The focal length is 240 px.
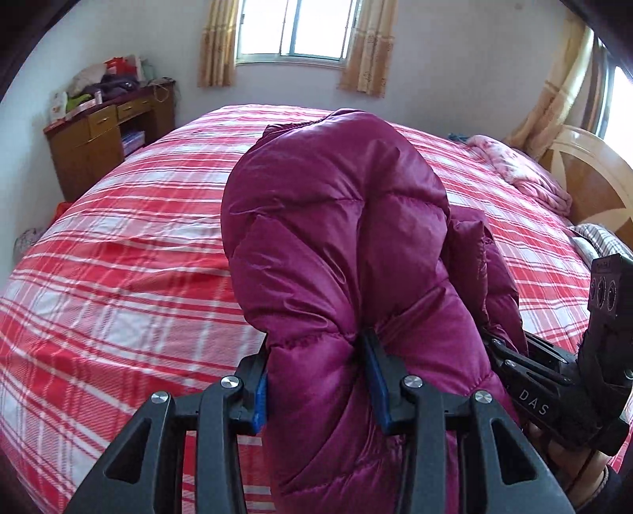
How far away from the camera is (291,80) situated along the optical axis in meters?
1.557

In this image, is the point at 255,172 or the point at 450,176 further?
the point at 450,176

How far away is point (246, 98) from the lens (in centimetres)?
165.8

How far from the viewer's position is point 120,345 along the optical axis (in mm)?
162

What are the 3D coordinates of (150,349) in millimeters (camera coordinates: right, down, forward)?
(-146, 67, 169)

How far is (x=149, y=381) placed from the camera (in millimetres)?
150

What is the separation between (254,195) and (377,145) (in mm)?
72

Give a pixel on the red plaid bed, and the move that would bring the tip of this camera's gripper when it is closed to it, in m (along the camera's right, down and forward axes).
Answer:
[118,257], offset (-0.251, -0.055, 0.100)

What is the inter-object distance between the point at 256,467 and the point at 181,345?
11.7 centimetres

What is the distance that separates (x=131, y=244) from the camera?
250 millimetres

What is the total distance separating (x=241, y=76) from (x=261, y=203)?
2.250 meters

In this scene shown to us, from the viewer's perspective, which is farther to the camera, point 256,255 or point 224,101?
point 224,101

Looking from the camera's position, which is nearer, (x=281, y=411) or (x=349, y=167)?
(x=281, y=411)

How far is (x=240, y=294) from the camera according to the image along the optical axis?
105 mm

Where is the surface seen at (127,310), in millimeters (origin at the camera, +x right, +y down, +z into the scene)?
(-190, 37, 187)

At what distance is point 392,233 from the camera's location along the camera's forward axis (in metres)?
0.116

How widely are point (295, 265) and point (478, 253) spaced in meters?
0.121

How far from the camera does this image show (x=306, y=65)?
1460mm
